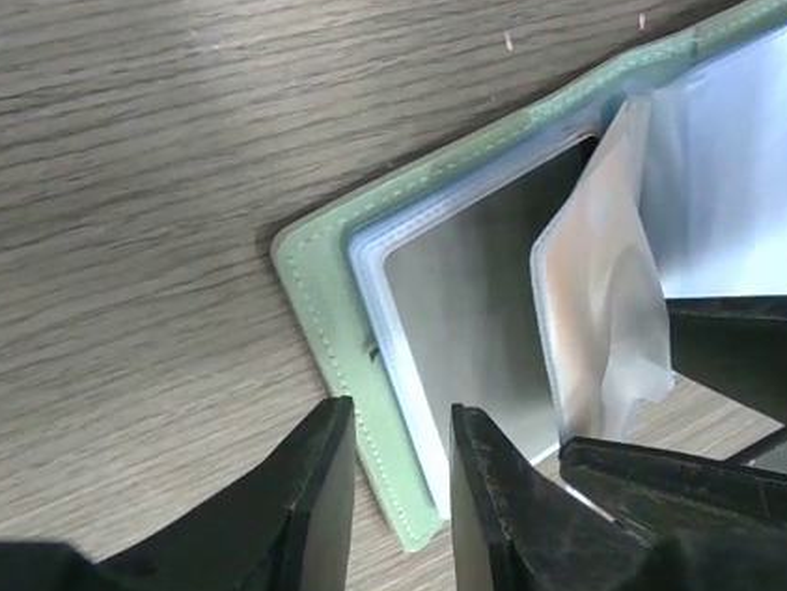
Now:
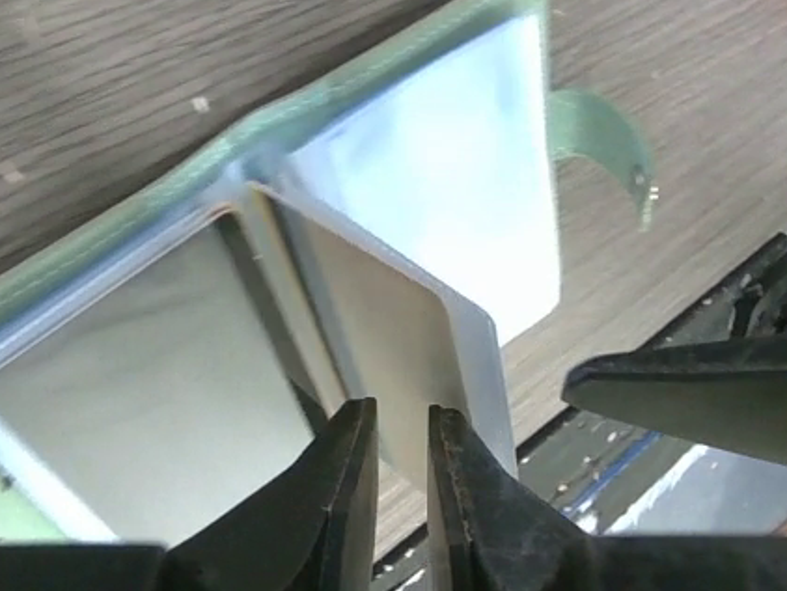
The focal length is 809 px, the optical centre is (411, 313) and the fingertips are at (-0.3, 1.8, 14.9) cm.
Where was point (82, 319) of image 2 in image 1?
[464, 214]
